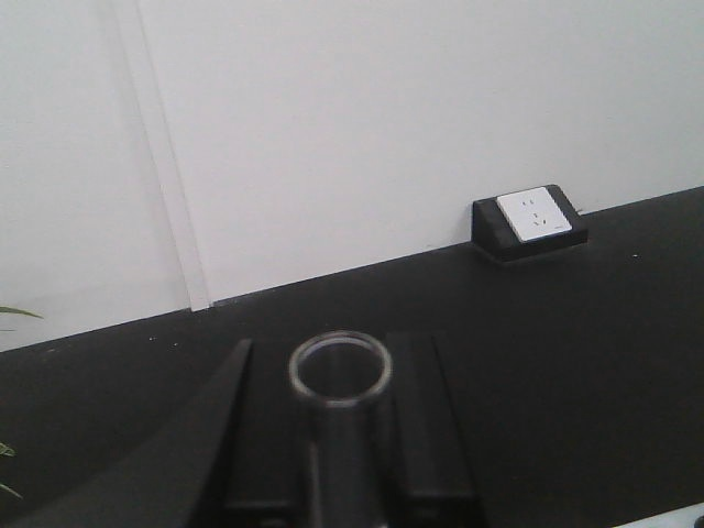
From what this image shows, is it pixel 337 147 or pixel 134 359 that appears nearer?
pixel 134 359

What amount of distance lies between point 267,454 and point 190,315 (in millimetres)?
696

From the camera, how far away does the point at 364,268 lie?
819 mm

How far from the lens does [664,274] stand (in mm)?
720

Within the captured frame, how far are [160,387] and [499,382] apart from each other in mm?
372

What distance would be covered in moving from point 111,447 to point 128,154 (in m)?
0.337

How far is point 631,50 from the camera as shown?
0.822 meters

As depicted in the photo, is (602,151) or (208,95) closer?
(208,95)

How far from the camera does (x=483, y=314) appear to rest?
68.0 centimetres

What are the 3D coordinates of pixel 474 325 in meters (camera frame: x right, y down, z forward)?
(0.161, 0.102, 0.660)

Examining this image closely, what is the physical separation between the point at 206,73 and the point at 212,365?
352mm

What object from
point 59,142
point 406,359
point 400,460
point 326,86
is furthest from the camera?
point 326,86

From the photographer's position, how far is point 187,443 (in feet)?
0.260

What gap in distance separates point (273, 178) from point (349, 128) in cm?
12.4

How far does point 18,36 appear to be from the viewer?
589 mm

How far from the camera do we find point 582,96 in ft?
2.716

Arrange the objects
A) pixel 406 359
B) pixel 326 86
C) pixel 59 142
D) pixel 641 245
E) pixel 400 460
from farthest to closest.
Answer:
pixel 641 245 > pixel 326 86 > pixel 59 142 > pixel 406 359 > pixel 400 460

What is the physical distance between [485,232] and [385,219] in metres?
0.154

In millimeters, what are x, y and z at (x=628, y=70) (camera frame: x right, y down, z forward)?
(437, -260, 835)

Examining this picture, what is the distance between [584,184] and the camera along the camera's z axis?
89.4 cm

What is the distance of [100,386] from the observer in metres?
0.626

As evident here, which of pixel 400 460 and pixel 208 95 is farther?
pixel 208 95

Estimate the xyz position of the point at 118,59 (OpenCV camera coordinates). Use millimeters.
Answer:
(-256, -208, 625)
